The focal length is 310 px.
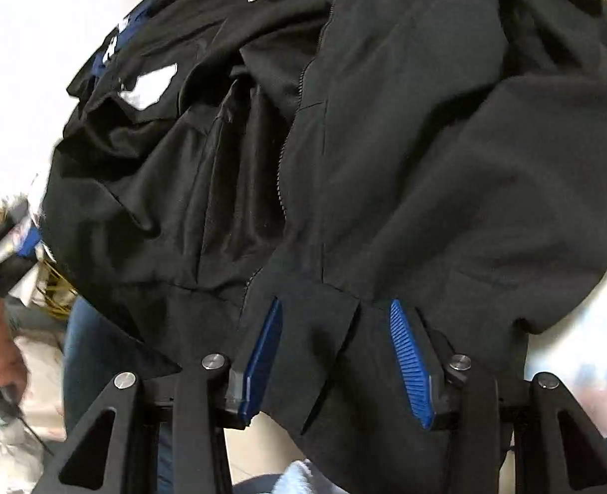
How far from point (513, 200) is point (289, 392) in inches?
6.00

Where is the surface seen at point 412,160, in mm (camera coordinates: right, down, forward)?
(57, -45, 149)

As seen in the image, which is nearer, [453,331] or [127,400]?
[127,400]

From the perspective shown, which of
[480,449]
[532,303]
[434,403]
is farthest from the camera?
[532,303]

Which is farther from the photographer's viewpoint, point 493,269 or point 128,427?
point 493,269

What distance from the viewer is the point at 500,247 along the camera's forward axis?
0.408 ft

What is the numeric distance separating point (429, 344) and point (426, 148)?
10.4 centimetres

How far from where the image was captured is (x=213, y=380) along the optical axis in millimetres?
79

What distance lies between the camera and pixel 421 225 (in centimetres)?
14.2

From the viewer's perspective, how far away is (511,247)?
0.395ft

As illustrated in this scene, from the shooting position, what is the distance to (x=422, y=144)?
0.480 feet

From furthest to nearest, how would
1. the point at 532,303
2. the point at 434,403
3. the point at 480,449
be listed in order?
the point at 532,303
the point at 434,403
the point at 480,449

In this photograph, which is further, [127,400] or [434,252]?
[434,252]

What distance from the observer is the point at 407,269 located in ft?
0.493

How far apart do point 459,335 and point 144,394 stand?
130mm

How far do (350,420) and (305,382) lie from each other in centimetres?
3.2

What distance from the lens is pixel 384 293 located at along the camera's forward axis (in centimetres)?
15.6

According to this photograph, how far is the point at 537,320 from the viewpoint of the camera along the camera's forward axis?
0.361ft

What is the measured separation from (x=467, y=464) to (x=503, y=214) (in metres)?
0.119

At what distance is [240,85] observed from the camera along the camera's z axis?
0.232 meters

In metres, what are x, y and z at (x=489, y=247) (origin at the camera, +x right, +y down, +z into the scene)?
(0.088, 0.001, 0.128)

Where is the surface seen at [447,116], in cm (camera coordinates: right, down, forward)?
(7.6, -7.0, 14.1)
